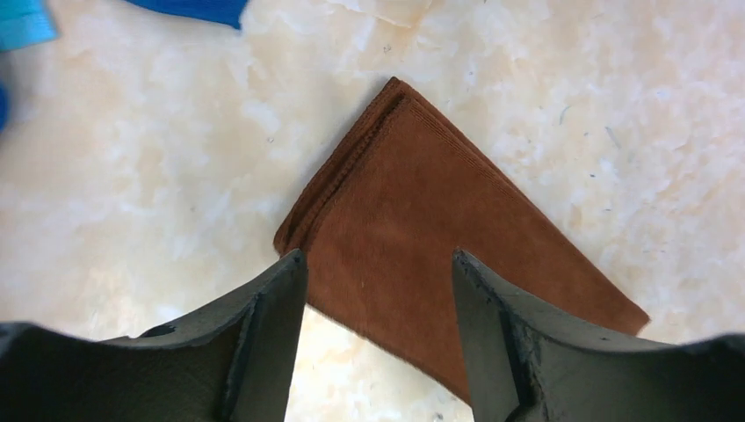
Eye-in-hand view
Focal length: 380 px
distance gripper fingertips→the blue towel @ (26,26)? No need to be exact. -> 23 cm
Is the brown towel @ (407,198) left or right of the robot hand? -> Right
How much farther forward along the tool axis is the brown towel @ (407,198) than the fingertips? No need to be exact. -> 10 cm
